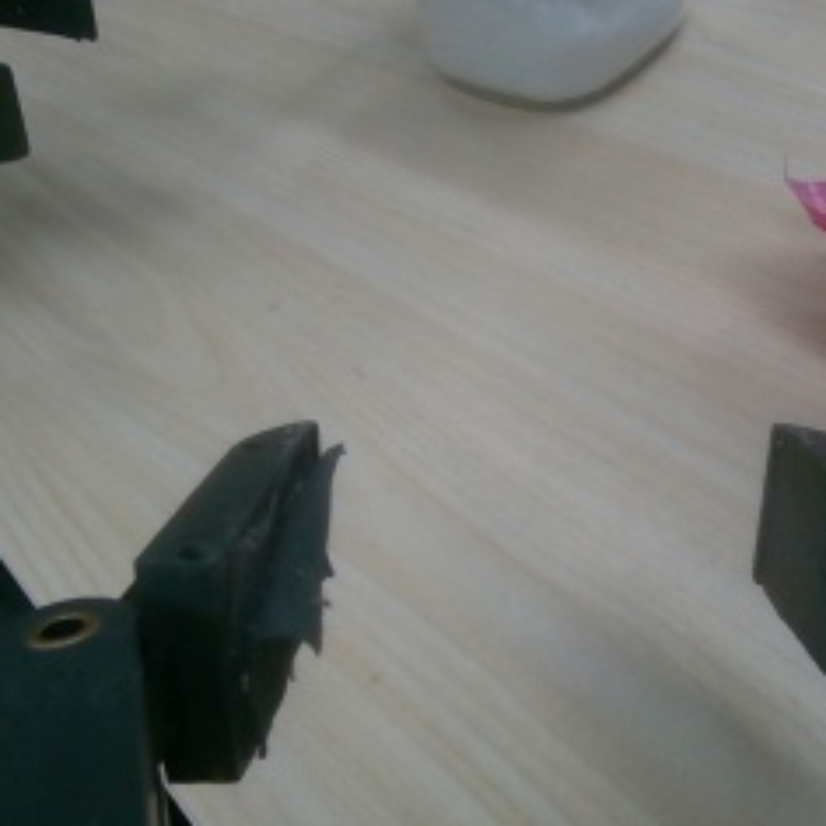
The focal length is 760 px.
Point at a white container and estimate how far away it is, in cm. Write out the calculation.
Location: (530, 50)
Edges: (428, 52), (656, 52)
Apparent size = 656 − 428 = 228 px
True size ≈ 7.1 cm
Depth = focal length × true size / apparent size = 760 × 7.1 / 228 = 23.7 cm
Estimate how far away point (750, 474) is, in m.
0.148
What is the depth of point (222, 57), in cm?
30.1
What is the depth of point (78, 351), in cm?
21.3
